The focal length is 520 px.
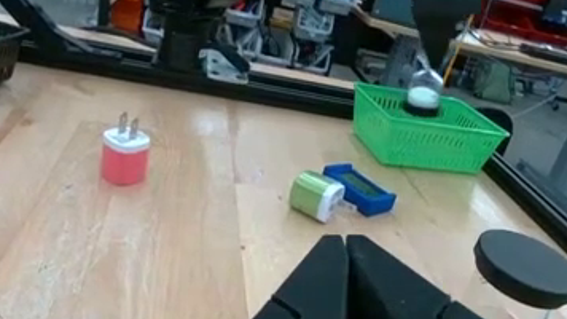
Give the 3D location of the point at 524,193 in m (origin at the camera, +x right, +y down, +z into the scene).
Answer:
(0.250, 0.036, 0.528)

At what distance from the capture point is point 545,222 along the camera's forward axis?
0.493 meters

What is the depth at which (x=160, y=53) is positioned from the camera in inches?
24.20

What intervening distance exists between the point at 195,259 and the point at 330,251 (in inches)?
10.02

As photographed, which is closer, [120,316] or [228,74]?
[120,316]

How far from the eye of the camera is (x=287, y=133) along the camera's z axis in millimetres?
573

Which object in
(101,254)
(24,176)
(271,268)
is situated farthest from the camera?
(24,176)

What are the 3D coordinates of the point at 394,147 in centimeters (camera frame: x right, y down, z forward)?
(11.4, -1.2, 53.2)

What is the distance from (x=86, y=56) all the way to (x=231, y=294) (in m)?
0.391

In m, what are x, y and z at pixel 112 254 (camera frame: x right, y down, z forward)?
(-0.106, 0.059, 0.322)

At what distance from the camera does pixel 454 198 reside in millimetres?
513

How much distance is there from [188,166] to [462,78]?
13.740 feet

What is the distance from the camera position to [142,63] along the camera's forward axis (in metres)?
0.615

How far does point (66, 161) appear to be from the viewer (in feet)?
1.341

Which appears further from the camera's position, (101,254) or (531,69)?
(531,69)

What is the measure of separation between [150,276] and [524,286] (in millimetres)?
207

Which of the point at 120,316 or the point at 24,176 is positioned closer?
the point at 120,316

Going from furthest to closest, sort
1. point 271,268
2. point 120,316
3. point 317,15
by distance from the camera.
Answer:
1. point 317,15
2. point 271,268
3. point 120,316

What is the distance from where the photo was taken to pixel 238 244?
1.181 feet

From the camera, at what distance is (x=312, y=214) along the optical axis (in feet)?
1.338

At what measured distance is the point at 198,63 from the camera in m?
0.625

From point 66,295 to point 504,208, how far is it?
41.8 cm

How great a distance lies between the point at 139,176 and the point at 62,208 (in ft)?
0.216
